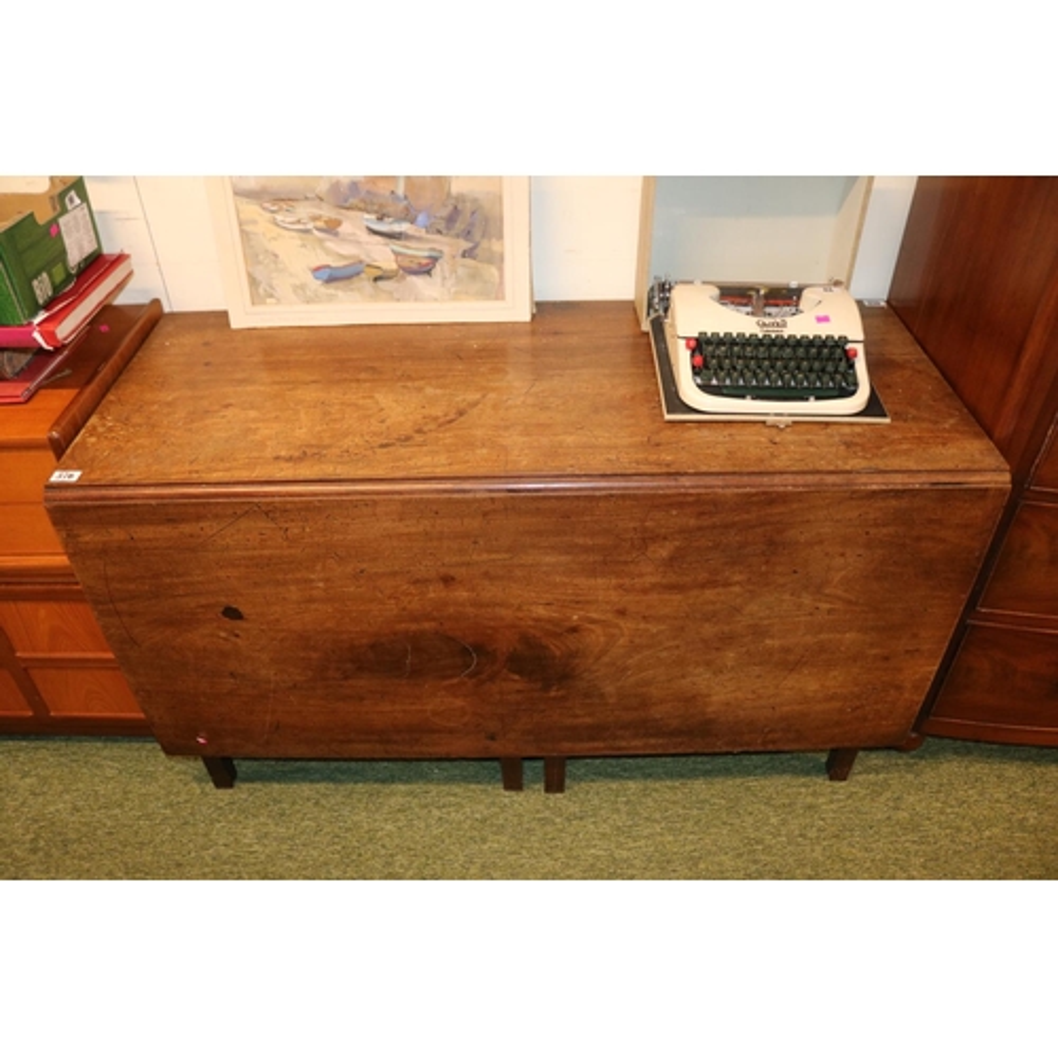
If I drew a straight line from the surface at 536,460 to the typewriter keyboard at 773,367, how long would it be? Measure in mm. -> Estimated: 375 millimeters.
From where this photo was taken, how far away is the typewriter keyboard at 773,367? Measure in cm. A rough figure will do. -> It's 182 centimeters away.
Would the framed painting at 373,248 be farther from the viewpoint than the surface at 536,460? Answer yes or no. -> Yes.
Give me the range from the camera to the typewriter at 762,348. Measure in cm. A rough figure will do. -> Maybe 184 centimeters.
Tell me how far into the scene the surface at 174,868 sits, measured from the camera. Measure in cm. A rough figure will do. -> 204 centimeters from the camera.
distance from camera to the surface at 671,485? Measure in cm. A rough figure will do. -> The surface at 671,485 sits about 170 centimeters away.
